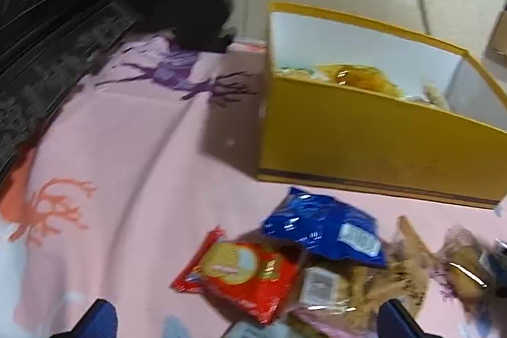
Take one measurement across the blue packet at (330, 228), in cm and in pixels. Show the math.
True size ≈ 8.3 cm
Edges: (277, 208), (381, 247)
Apparent size = √((381 - 277)² + (247 - 208)²) = 111 px
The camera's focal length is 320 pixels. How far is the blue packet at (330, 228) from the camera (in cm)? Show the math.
Depth = focal length · true size / apparent size = 320 · 8.3 / 111 = 23.9 cm
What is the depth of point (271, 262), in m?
0.232
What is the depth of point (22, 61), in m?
0.262
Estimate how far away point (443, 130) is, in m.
0.244
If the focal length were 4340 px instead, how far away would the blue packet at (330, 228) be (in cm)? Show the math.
Depth = focal length · true size / apparent size = 4340 · 8.3 / 111 = 324.5 cm
